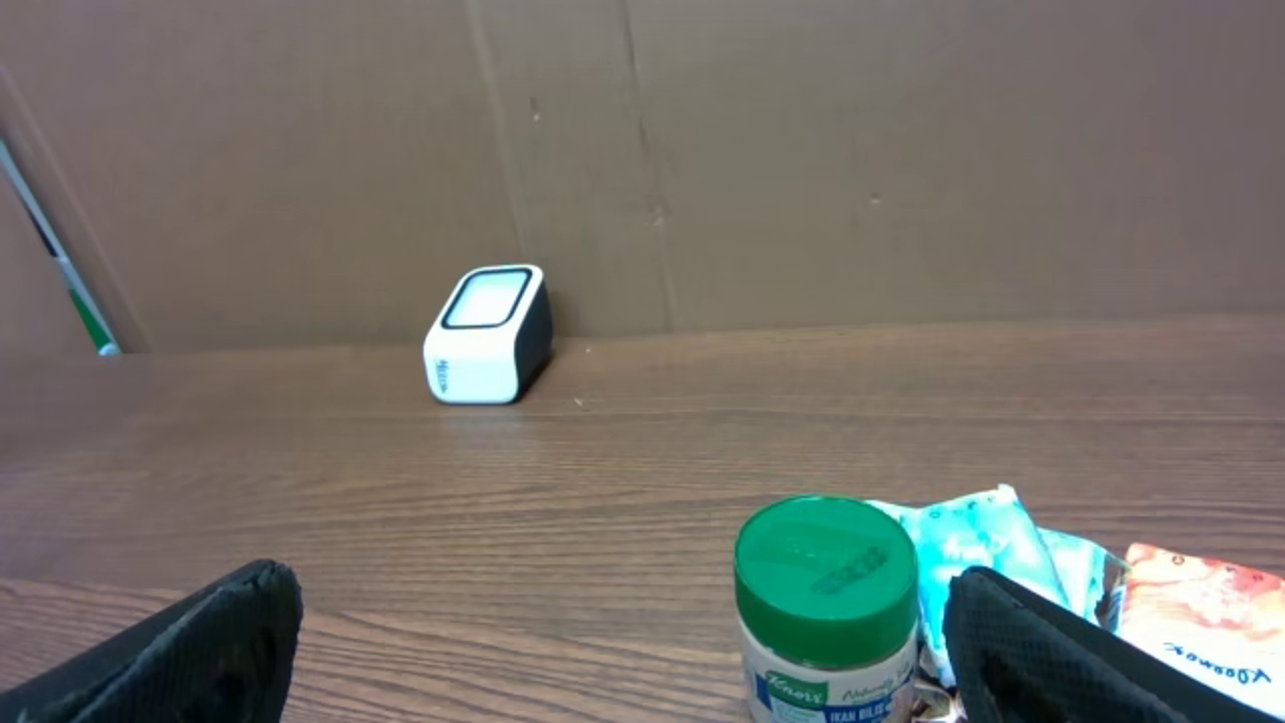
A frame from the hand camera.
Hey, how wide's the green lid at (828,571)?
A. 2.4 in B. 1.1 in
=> A
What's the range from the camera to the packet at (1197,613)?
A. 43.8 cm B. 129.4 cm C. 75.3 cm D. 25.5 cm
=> D
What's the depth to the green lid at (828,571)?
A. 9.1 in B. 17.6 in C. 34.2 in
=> A
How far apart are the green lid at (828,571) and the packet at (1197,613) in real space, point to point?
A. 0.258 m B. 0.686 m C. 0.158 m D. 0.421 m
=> C
